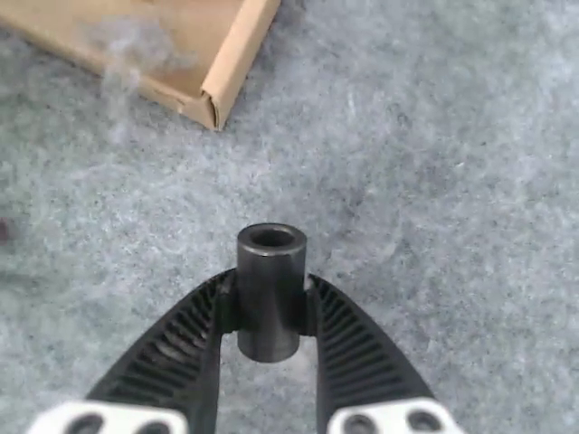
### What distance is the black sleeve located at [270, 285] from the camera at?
around 4 inches

